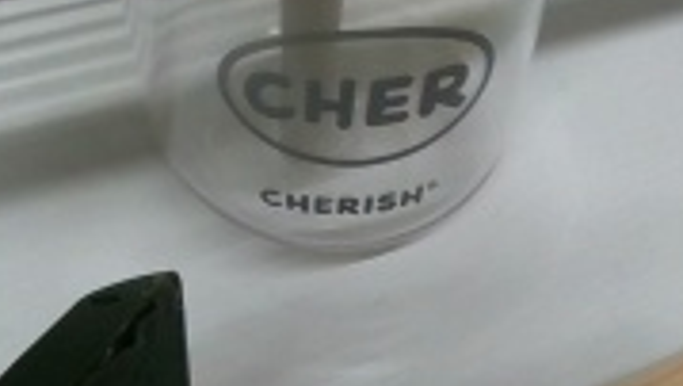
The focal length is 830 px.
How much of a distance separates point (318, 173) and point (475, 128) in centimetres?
2.7

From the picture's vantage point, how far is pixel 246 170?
5.52 inches

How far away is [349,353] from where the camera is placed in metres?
0.15

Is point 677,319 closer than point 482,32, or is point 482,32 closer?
point 482,32

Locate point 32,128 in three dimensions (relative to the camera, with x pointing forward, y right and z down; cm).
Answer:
(18.2, -6.6, -1.3)

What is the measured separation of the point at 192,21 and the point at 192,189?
47 millimetres

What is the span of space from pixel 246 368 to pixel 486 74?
67 mm

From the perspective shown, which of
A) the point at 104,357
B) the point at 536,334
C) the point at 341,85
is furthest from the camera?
the point at 536,334

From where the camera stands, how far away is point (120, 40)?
0.20 metres

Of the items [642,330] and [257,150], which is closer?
[257,150]

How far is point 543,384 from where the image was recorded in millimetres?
148

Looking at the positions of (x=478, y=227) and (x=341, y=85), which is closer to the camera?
(x=341, y=85)

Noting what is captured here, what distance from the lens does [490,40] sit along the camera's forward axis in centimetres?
12.2

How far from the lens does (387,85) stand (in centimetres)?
12.0

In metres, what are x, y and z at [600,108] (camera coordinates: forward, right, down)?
(0.192, 0.061, -0.019)

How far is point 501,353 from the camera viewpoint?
0.15 metres

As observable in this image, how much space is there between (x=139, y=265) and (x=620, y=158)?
0.347 ft

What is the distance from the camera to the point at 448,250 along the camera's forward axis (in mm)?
166

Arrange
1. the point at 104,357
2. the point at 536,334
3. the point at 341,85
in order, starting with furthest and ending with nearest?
1. the point at 536,334
2. the point at 341,85
3. the point at 104,357

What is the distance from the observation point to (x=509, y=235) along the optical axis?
16.9 centimetres

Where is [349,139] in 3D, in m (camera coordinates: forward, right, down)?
(0.127, 0.001, -0.008)

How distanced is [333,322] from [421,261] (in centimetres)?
2.2
